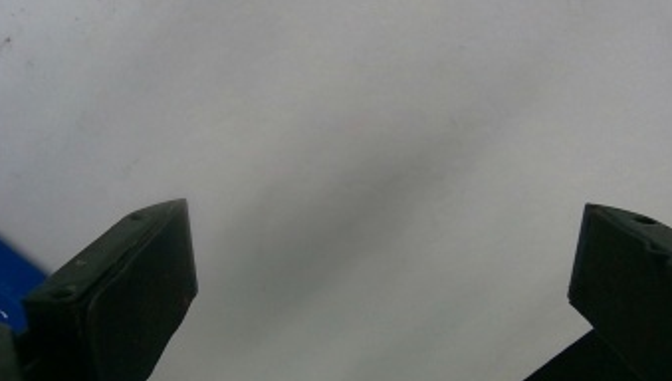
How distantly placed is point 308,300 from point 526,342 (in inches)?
3.48

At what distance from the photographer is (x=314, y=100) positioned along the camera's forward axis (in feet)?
0.47

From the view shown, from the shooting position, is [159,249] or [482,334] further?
[482,334]

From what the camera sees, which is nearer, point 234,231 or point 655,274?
point 655,274

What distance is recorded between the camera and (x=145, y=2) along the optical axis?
136 mm

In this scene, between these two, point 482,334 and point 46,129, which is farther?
point 482,334

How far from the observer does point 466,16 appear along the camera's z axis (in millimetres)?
138

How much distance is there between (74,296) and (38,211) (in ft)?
0.38

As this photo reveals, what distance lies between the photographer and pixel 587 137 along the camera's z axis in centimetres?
14.9

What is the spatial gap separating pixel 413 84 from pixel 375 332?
0.310 feet

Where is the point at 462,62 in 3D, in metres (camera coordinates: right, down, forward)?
(0.042, -0.042, 0.142)

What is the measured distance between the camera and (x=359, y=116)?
146 mm

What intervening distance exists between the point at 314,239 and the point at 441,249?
47 millimetres

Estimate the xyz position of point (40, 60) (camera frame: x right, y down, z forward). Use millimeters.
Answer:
(-96, -42, 140)

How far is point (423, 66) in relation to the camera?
142 millimetres

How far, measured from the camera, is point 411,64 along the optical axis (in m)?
0.14

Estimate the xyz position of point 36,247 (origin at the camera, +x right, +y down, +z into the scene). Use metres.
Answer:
(-0.109, 0.021, 0.156)

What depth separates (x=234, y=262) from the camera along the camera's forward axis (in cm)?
15.9

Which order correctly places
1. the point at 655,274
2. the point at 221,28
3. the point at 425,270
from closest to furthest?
1. the point at 655,274
2. the point at 221,28
3. the point at 425,270

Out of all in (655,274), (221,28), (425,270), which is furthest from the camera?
(425,270)

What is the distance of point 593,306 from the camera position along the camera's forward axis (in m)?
0.09

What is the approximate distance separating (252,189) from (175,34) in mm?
56

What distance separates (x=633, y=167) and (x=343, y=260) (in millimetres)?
109
